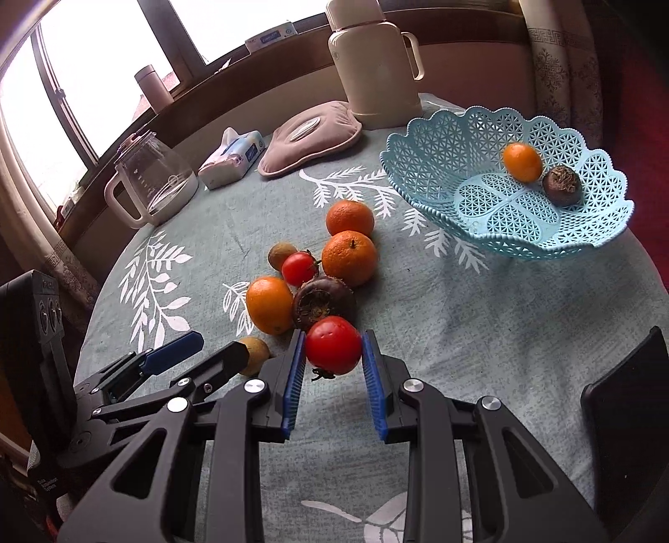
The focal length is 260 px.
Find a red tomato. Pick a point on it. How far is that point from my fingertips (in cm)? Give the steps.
Where the fingertips would meet: pixel (333, 345), depth ≈ 12.9 cm
Red tomato: pixel (333, 350), depth ≈ 11.0 cm
Ahead = object depth − fingertip depth = 11.0 − 12.9 = -1.9 cm
Right of the fingertips ≈ 0.0 cm
Down from the fingertips ≈ -0.3 cm
Distance = √(ahead² + right² + down²) = √((-1.9)² + 0.0² + (-0.3)²) = 1.9 cm
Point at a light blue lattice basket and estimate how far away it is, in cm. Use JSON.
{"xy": [439, 166], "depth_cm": 22.2}
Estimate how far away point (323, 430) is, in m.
0.128
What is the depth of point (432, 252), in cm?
18.0
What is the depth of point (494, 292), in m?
0.144
